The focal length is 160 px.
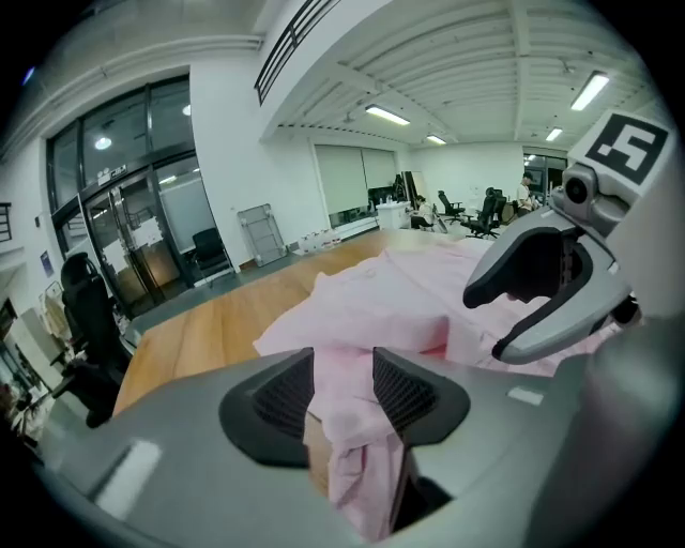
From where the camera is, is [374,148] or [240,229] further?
[374,148]

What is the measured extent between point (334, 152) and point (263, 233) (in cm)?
278.3

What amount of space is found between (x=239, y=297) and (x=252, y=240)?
287.8 cm

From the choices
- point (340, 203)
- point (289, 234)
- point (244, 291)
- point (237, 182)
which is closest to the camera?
point (244, 291)

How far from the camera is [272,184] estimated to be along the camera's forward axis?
284.8 cm

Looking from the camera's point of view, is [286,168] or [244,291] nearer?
[244,291]

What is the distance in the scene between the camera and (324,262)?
48.1cm

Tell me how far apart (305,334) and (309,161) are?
13.008 feet

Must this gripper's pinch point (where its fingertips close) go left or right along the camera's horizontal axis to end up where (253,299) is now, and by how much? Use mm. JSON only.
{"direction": "left", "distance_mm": 217}

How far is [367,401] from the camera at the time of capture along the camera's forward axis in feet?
0.40

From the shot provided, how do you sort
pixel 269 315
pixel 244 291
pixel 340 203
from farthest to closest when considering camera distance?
pixel 340 203 → pixel 244 291 → pixel 269 315

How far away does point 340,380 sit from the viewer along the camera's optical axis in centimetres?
14.8

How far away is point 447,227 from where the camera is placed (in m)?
3.96

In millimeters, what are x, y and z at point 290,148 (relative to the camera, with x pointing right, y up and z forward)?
(-1045, 2578, 2834)

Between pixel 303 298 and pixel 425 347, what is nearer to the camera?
pixel 425 347

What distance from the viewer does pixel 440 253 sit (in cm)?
37.4

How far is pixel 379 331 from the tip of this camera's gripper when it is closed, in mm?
107

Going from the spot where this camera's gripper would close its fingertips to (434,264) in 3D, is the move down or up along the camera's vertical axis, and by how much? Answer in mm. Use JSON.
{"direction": "up", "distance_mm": 67}

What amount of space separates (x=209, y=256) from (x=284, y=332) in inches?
127.71

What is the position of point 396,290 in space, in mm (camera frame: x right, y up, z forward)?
(104, -37, 289)

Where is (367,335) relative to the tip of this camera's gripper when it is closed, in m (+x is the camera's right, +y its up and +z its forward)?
(0.027, -0.031, 0.089)

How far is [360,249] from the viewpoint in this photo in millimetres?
529

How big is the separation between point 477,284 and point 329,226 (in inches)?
157.76

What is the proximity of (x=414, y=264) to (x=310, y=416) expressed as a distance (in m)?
0.34

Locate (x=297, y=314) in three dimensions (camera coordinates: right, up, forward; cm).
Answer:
(-7.2, -7.2, 26.0)

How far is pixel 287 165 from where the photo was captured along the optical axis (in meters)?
2.92

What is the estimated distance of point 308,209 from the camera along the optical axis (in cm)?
347.9
